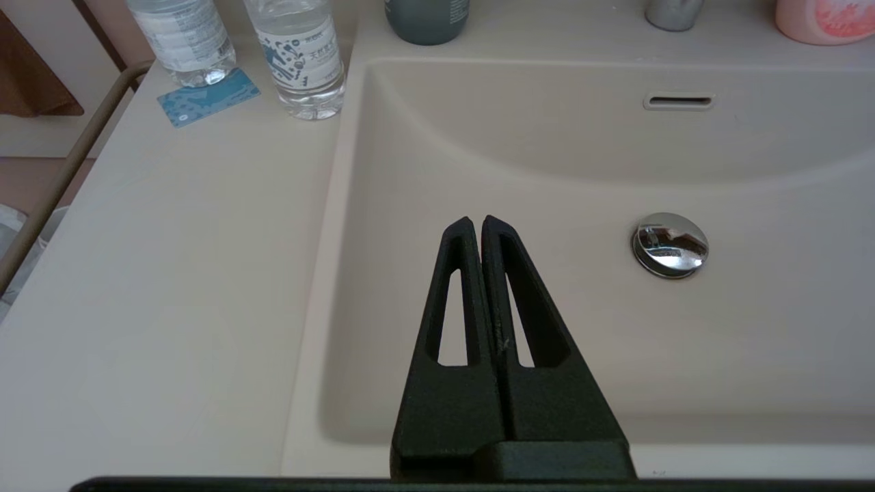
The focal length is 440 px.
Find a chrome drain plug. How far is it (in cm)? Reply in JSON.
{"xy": [669, 245], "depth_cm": 43.0}
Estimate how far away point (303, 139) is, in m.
0.429
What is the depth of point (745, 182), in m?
0.474
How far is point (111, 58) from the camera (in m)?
0.560
